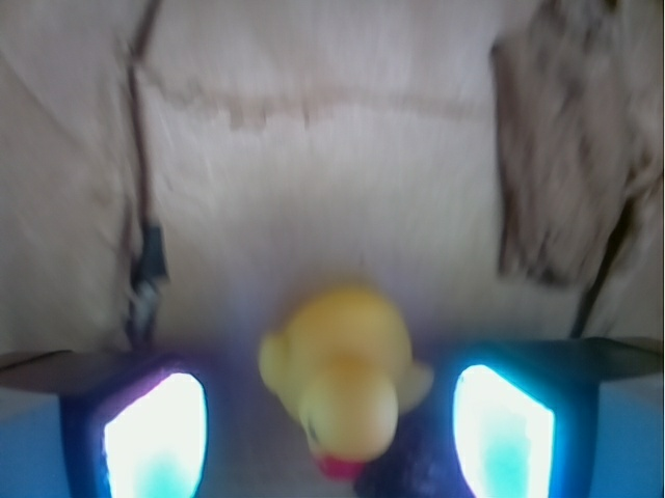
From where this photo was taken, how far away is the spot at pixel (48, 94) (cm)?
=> That's 8 cm.
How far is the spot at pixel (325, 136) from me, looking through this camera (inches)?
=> Close to 3 in.
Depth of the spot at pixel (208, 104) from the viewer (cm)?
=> The camera is 8 cm from the spot at pixel (208, 104).
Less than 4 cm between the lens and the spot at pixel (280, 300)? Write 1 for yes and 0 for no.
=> 0
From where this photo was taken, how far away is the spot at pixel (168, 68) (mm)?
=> 76 mm, roughly.
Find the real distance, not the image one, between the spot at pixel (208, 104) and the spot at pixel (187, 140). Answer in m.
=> roughly 0.01 m
